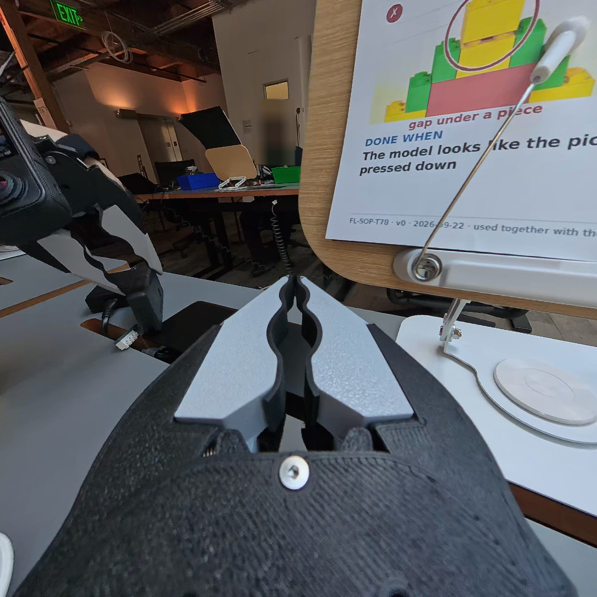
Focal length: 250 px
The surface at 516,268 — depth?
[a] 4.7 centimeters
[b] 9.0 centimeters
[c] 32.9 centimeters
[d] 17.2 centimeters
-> b
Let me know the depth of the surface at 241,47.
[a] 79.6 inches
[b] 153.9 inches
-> b
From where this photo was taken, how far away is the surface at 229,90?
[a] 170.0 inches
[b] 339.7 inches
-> a
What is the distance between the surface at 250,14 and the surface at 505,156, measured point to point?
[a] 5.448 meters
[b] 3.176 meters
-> a
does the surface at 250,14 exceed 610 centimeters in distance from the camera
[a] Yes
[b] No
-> b
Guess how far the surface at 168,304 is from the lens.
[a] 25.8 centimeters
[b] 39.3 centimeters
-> b
